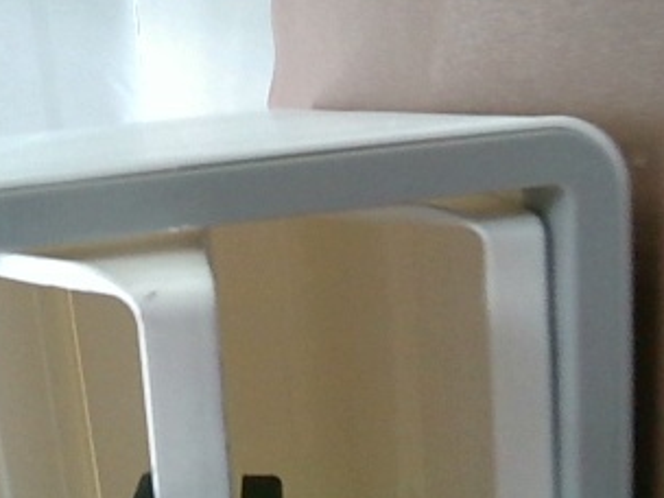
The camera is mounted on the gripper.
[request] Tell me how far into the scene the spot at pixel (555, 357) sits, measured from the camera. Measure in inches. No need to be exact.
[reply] 7 in
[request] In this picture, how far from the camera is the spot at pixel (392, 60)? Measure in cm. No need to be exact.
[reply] 33 cm
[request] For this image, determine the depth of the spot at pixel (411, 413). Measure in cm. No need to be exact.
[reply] 20 cm
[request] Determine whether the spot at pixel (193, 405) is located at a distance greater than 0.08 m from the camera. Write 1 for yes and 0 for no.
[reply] 1
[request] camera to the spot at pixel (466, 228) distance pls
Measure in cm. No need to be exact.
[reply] 17 cm
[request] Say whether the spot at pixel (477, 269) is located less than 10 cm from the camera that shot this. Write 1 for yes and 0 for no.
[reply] 0
